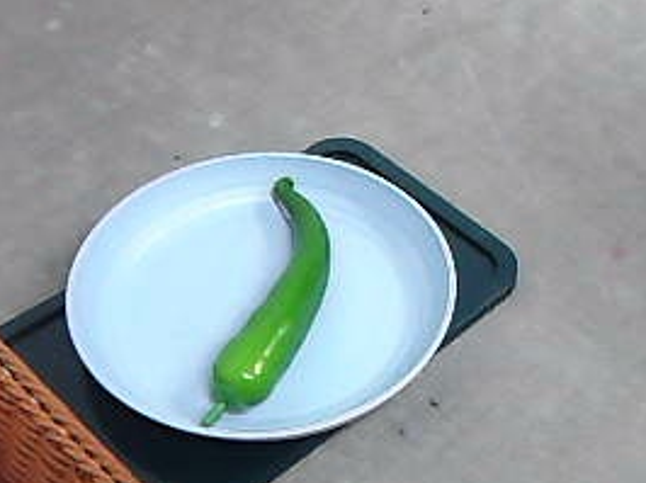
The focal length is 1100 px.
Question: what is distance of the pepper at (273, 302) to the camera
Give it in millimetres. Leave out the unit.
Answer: 593

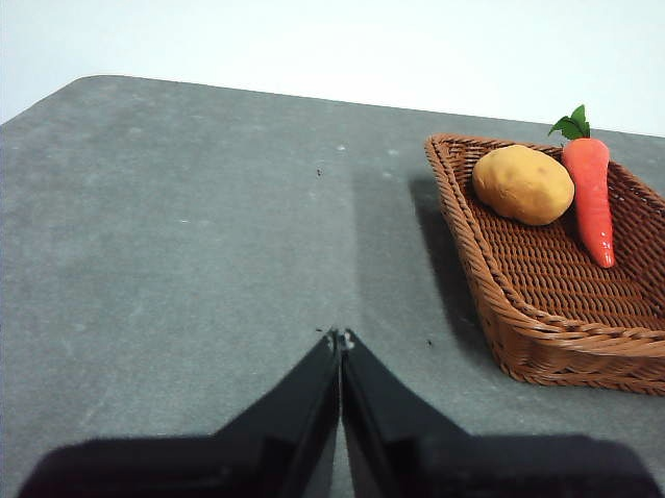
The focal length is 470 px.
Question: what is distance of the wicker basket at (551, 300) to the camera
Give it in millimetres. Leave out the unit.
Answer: 344

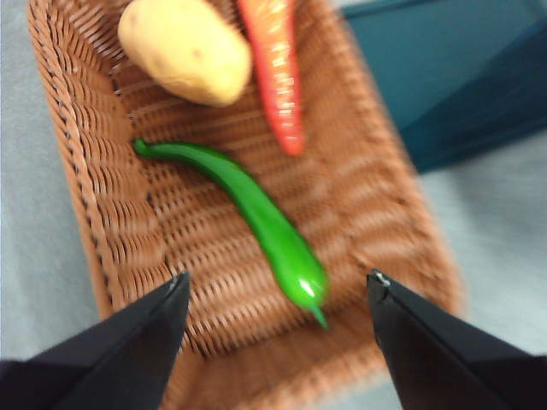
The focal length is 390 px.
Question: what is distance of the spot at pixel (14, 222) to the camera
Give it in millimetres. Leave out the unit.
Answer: 275

